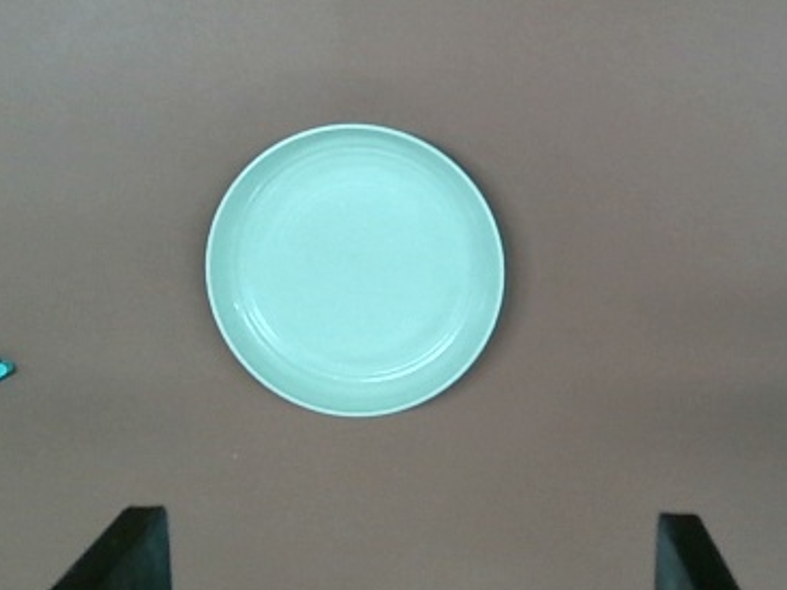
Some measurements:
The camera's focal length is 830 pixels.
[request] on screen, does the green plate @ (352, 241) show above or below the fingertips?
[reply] Above
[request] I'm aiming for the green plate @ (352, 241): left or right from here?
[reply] Left
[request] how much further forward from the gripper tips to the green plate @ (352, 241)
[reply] 16.1 in
